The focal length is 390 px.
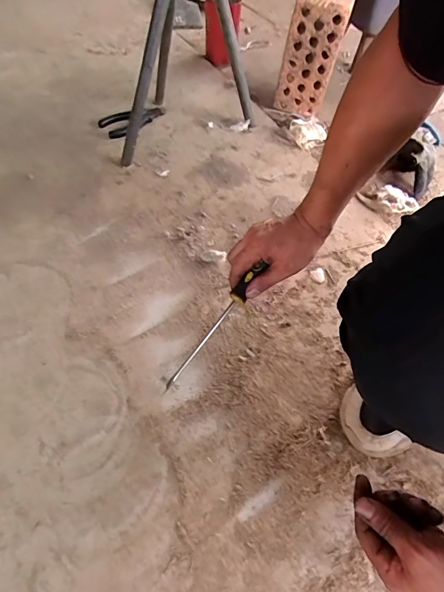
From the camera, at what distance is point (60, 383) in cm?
53.8

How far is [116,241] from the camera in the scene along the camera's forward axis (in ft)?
2.25

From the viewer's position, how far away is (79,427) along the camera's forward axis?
1.666 feet

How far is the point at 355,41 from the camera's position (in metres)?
1.05

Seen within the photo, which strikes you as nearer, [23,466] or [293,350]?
[23,466]

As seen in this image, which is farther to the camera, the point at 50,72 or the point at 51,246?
the point at 50,72

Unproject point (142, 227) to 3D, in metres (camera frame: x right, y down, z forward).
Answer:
(-0.143, -0.123, 0.708)

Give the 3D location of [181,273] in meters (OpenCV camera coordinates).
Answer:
(-0.068, -0.038, 0.654)

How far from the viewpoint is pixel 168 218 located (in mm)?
725

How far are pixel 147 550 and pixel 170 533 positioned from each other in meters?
0.03

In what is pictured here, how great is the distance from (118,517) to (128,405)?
132 millimetres

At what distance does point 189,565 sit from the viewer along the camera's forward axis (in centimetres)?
42.9

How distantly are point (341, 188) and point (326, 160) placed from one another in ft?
0.12

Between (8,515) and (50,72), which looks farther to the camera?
(50,72)

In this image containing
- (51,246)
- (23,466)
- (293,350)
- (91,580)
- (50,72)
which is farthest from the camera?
(50,72)

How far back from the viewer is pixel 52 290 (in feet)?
2.03

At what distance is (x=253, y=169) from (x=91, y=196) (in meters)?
0.33

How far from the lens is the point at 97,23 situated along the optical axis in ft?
3.69

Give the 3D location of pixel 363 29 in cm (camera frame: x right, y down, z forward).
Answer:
(34.2, -64.3, 95.6)

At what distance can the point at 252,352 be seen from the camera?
22.85 inches

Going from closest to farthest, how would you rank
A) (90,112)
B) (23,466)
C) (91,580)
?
(91,580) → (23,466) → (90,112)

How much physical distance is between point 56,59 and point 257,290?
91.1 cm

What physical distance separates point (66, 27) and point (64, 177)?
24.08 inches
